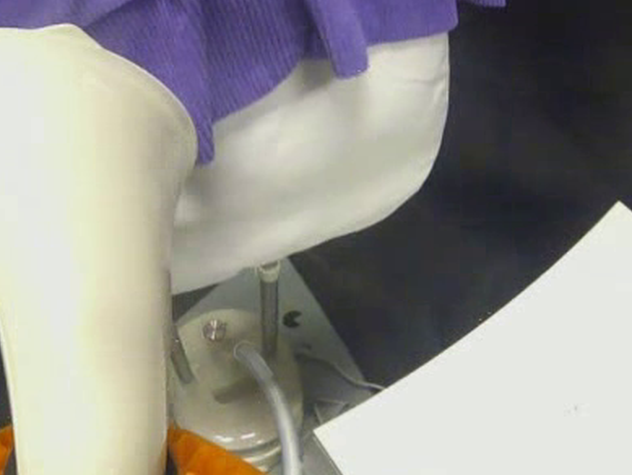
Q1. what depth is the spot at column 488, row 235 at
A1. 98.9 centimetres

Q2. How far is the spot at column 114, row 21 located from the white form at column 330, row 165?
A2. 17.4 centimetres

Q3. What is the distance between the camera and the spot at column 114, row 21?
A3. 21.3 centimetres

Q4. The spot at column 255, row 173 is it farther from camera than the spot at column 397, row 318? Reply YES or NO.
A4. NO

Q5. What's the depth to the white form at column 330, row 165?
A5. 34.4 centimetres

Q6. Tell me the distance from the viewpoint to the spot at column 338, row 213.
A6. 38.8 centimetres

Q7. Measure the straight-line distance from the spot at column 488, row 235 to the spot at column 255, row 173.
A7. 76.6 centimetres

